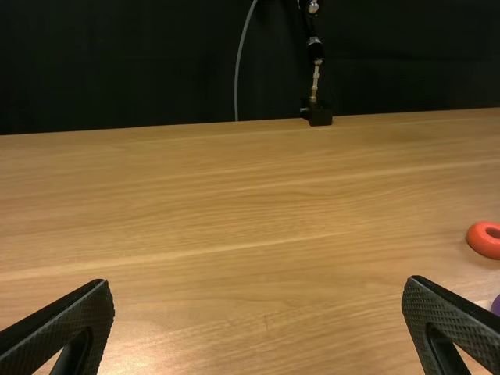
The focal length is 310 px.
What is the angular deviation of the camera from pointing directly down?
roughly 57 degrees
